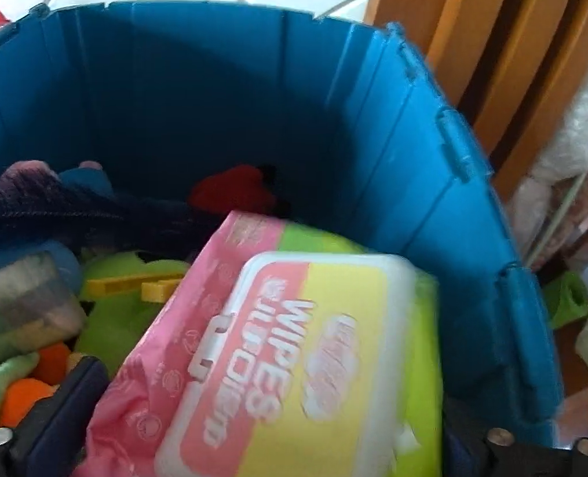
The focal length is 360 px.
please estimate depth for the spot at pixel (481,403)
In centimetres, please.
11.9
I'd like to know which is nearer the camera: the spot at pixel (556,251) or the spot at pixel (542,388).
spot at pixel (542,388)
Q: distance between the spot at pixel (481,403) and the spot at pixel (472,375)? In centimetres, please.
1.4
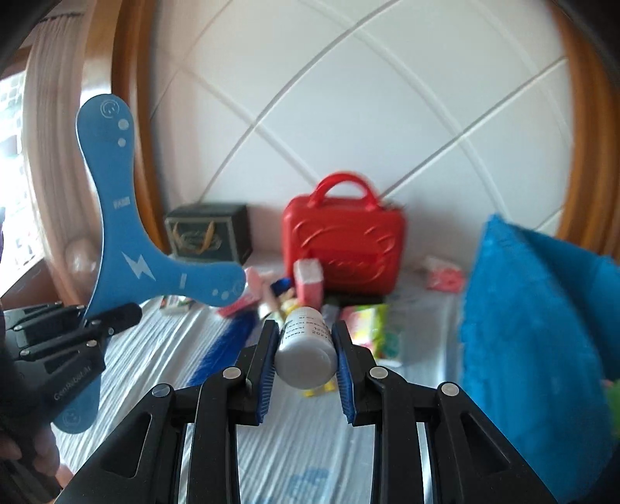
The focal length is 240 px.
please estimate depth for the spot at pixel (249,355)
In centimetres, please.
9.1
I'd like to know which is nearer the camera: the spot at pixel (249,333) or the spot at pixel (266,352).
spot at pixel (266,352)
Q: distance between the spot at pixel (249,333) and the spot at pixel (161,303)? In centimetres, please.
27.7
